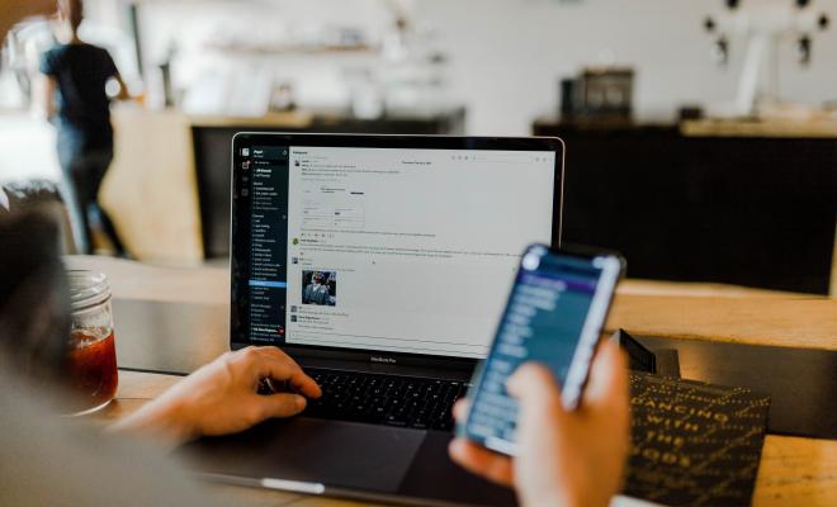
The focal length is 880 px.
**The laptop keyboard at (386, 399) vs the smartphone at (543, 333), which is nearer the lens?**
the smartphone

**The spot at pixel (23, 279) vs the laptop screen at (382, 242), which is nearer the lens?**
the spot at pixel (23, 279)

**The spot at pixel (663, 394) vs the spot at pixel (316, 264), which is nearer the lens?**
the spot at pixel (663, 394)

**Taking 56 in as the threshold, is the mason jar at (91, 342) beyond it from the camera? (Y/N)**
N

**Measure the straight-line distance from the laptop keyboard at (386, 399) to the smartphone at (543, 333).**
approximately 8.3 in

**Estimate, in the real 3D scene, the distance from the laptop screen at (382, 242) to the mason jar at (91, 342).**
approximately 10.1 in

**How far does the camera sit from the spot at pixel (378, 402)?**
approximately 28.5 in

